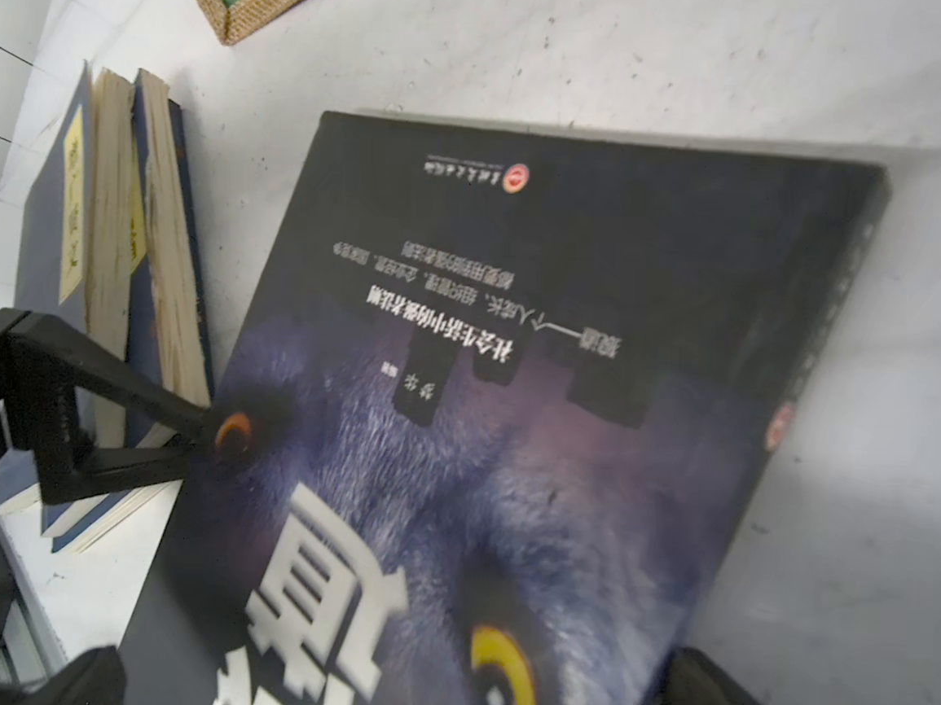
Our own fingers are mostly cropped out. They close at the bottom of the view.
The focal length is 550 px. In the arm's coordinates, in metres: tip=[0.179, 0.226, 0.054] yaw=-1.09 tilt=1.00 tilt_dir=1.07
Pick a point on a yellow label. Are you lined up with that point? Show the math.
Yellow label: pixel (72, 269)
Spot straight below the gripper: (462, 661)
Error right in the image ≈ -0.191 m
Error up in the image ≈ 0.136 m
Image right, in the arm's axes = (cos(yaw), sin(yaw)) = (cos(-1.09), sin(-1.09)) = (0.462, -0.887)
Image up, in the arm's axes = (-sin(yaw), cos(yaw)) = (0.887, 0.462)
Move = error right × image right + error up × image up = -0.191 × (0.462, -0.887) + 0.136 × (0.887, 0.462) = (0.032, 0.232) m
New position = tip + move = (0.179, 0.226) + (0.032, 0.232) = (0.211, 0.458) m
Length of the move = √(0.032² + 0.232²) = 0.234 m
Lined up (within 0.02 m)? 0.234 ≥ 0.02, so no
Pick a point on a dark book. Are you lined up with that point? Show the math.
Dark book: pixel (538, 320)
Spot straight below the gripper: (462, 661)
Error right in the image ≈ 0.024 m
Error up in the image ≈ 0.063 m
Image right, in the arm's axes = (cos(yaw), sin(yaw)) = (cos(-1.09), sin(-1.09)) = (0.462, -0.887)
Image up, in the arm's axes = (-sin(yaw), cos(yaw)) = (0.887, 0.462)
Move = error right × image right + error up × image up = 0.024 × (0.462, -0.887) + 0.063 × (0.887, 0.462) = (0.067, 0.008) m
New position = tip + move = (0.179, 0.226) + (0.067, 0.008) = (0.246, 0.234) m
Length of the move = √(0.067² + 0.008²) = 0.067 m
Lined up (within 0.02 m)? 0.067 ≥ 0.02, so no
